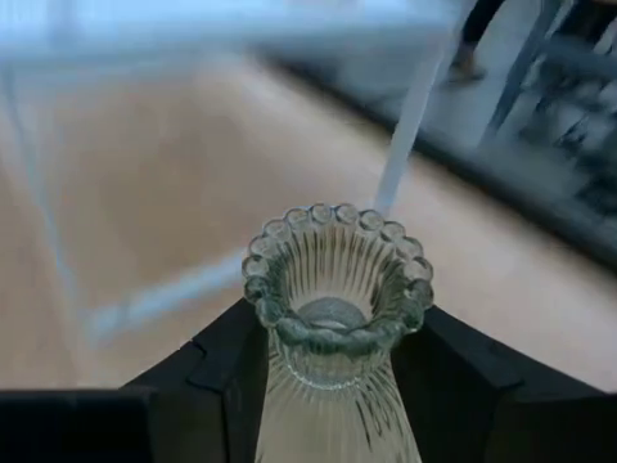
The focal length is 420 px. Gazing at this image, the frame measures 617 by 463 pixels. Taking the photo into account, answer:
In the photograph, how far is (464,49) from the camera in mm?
3178

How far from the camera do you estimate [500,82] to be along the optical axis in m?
3.298

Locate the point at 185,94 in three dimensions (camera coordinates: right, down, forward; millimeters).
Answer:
(-127, -141, 422)

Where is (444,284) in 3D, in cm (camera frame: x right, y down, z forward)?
(8.2, 3.3, 25.7)

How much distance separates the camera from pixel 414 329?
3.32 inches

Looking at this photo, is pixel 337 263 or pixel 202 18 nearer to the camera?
pixel 337 263

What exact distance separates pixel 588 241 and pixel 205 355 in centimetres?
31.1

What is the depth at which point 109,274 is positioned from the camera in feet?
0.740

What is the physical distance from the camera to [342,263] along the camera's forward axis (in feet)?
0.336

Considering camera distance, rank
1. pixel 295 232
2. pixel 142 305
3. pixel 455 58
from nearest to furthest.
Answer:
pixel 295 232, pixel 142 305, pixel 455 58

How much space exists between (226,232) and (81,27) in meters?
0.157

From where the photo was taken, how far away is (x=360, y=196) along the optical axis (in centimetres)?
32.0

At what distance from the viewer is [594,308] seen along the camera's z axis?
26.1cm

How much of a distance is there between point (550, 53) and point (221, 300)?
2.608 metres

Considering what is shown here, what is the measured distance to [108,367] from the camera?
0.183 m

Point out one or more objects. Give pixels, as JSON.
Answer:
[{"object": "greenish ribbed glass holder", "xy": [337, 290]}]

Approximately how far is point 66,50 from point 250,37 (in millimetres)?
64
